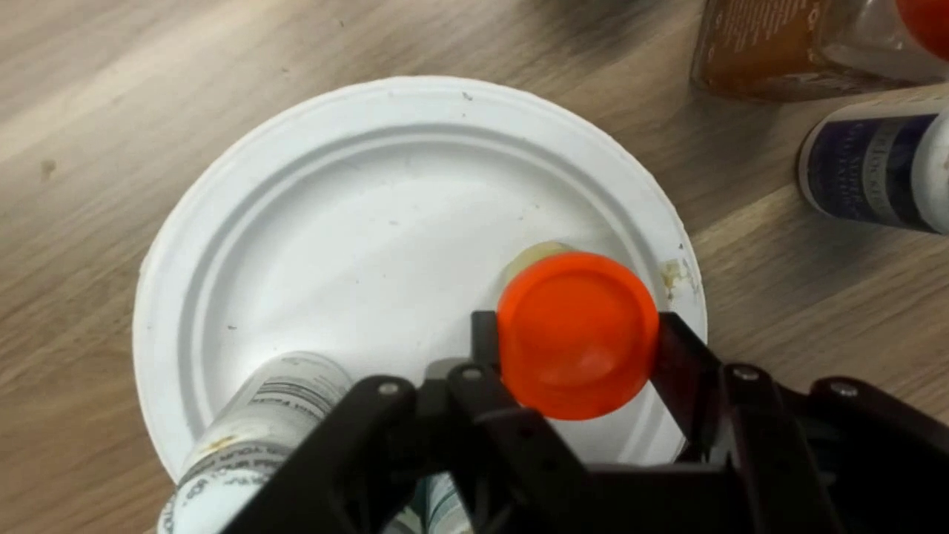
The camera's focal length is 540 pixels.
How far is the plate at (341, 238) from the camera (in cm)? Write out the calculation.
Real span ≈ 19.3 cm
Opposite edges: (134, 317), (652, 178)
Span in the image = √((652 - 134)² + (317 - 178)²) = 536 px
Distance = focal length · real span / span in the image = 540 · 19.3 / 536 = 19.4 cm
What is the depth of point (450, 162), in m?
0.206
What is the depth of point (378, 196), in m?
0.210
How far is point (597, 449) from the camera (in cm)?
23.7
